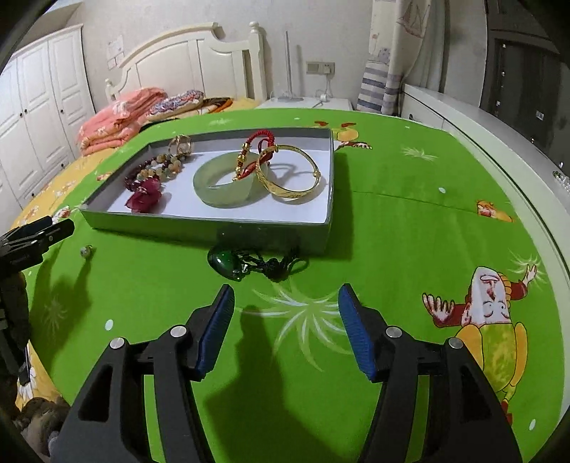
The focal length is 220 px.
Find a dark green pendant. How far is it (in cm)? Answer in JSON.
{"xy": [224, 261], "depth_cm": 15.4}
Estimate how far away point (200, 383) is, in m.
0.099
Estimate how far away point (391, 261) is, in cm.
14.9
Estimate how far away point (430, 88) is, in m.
0.616
